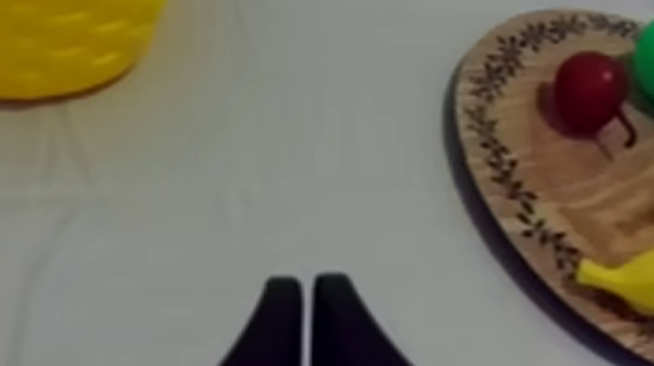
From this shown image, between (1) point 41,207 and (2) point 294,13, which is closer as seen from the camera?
(1) point 41,207

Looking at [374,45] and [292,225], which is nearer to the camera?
[292,225]

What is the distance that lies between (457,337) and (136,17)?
0.239 meters

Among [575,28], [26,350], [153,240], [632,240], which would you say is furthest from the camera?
[575,28]

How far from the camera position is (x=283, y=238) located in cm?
36.5

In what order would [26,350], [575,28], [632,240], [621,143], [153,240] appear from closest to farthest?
1. [26,350]
2. [153,240]
3. [632,240]
4. [621,143]
5. [575,28]

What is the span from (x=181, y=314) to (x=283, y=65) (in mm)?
194

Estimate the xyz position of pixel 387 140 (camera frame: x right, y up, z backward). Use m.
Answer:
(0.036, 0.025, -0.427)

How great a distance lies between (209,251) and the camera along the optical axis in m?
0.351

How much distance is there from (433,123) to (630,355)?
0.610 feet

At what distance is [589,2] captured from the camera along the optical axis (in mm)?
590

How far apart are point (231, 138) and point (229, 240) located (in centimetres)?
7.3

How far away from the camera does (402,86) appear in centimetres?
46.4

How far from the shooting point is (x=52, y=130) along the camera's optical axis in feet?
1.266

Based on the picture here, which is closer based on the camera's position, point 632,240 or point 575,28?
point 632,240

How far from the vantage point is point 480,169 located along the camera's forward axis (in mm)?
404

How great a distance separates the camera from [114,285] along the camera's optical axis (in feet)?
1.076

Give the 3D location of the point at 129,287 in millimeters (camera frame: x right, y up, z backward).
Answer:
(-93, -49, -328)

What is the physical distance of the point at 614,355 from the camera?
350 mm

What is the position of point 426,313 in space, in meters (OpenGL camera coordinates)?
(0.049, -0.064, -0.350)

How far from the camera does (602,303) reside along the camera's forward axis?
0.355 meters

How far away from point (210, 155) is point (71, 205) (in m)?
0.083

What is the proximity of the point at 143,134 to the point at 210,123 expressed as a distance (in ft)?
0.131
